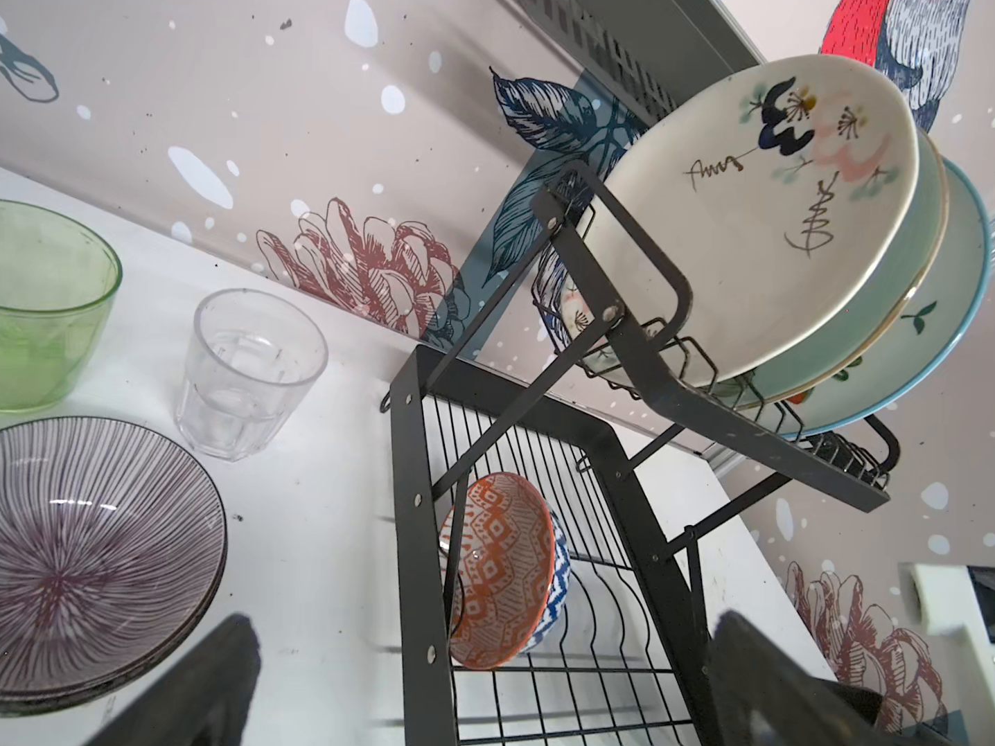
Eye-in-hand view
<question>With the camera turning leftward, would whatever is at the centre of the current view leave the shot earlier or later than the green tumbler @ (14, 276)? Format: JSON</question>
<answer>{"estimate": "earlier"}</answer>
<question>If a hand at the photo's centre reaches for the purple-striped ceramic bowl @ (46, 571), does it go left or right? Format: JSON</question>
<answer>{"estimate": "left"}</answer>
